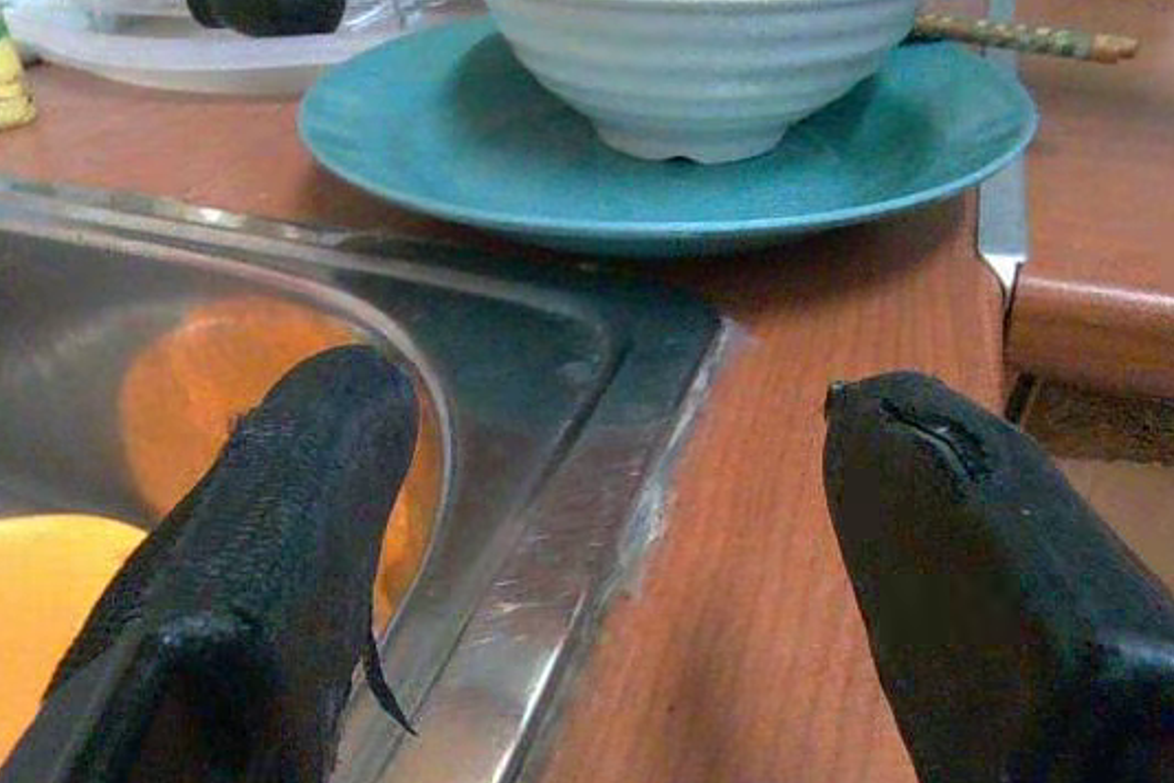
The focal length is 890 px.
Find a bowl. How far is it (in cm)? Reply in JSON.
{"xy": [695, 36], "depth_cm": 24.3}
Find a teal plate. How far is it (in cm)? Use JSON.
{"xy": [436, 124], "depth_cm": 33.1}
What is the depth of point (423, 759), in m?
0.134
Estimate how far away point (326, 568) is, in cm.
6.9
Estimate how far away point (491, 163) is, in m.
0.313
